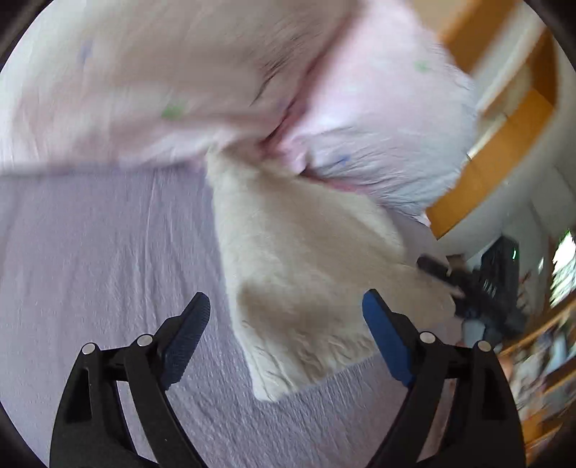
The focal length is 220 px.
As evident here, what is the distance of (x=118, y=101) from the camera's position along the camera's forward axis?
0.426ft

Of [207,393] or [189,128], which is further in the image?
[189,128]

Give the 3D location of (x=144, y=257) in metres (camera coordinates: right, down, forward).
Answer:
(-0.129, 0.019, 0.171)

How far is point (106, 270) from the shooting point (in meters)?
0.143

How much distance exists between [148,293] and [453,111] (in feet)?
1.753

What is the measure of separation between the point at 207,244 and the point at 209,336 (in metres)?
0.091

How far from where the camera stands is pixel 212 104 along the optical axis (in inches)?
7.51

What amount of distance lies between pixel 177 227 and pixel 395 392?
36.4 cm

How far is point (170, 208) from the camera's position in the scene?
20.9 centimetres

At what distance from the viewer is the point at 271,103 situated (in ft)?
0.765

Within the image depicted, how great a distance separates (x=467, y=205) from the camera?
4.144ft

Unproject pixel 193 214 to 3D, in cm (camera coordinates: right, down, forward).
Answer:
(-10.0, -2.5, 22.3)

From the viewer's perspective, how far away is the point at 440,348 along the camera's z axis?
61 millimetres

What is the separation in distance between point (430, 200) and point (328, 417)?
49.7cm

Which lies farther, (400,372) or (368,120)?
(368,120)

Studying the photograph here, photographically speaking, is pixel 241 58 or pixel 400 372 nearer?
pixel 400 372

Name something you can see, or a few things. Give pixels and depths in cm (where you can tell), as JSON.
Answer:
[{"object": "lilac bed sheet", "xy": [100, 252], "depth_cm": 14.5}, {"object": "cream cable-knit garment", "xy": [298, 266]}]

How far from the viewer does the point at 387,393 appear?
238mm
